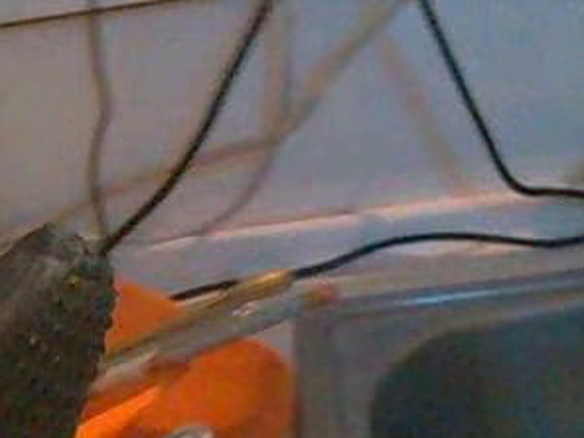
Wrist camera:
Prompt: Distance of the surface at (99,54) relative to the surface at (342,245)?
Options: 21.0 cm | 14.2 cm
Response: 21.0 cm

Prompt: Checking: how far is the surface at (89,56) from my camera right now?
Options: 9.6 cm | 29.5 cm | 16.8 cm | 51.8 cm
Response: 51.8 cm

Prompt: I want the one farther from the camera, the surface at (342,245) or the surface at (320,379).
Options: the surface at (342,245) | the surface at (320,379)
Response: the surface at (342,245)

